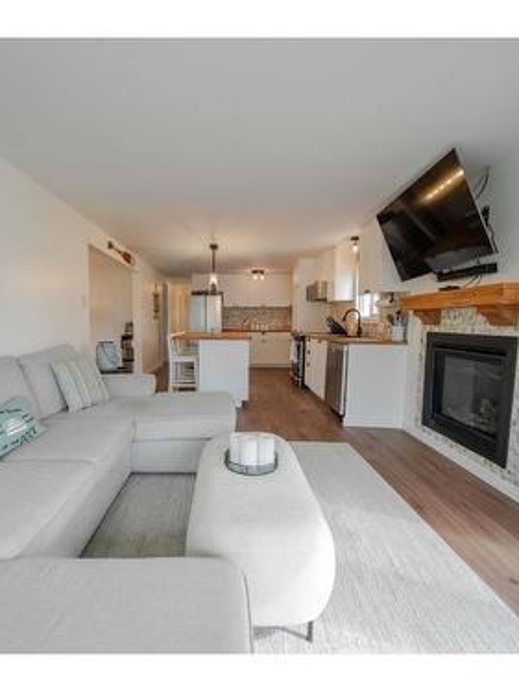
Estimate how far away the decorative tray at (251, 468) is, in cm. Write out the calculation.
Edge pixels: (224, 462), (277, 466)
True span: about 24.1 cm
Apparent span = sqrt((277 - 224)^2 + (466 - 462)^2) = 53 px
Focal length: about 340 px
Depth = focal length * true span / apparent span = 340 * 24.1 / 53 = 154.6 cm
